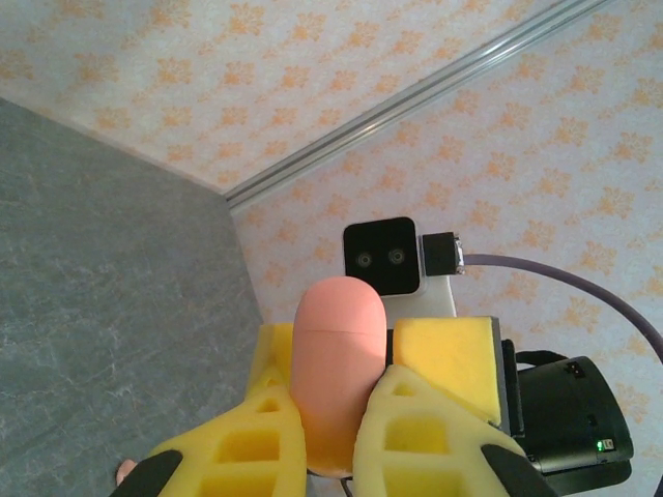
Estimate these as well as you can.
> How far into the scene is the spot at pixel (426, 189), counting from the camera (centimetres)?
Around 77.9 centimetres.
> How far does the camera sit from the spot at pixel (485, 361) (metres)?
0.121 metres.
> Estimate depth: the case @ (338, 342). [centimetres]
8.4 centimetres, roughly.
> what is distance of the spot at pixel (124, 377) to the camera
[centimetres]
Roughly 47.5 centimetres from the viewpoint.
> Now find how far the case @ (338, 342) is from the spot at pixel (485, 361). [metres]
Approximately 0.061 metres.
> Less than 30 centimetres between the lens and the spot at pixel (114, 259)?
No
